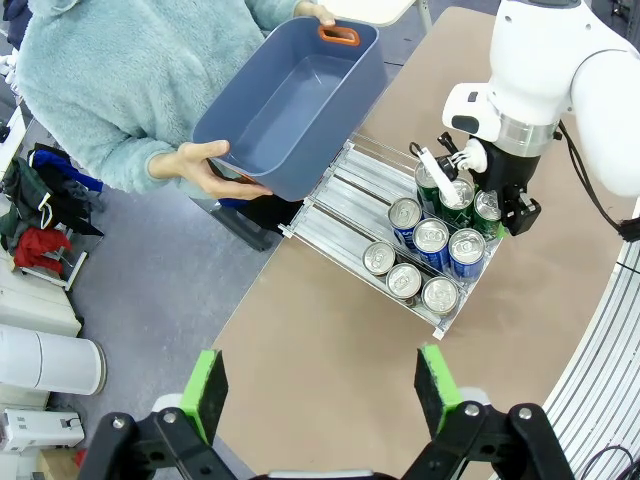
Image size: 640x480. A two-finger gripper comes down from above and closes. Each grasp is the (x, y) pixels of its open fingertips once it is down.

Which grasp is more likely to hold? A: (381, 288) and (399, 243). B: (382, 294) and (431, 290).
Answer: A

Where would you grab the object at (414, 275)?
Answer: [[380, 288], [407, 258]]

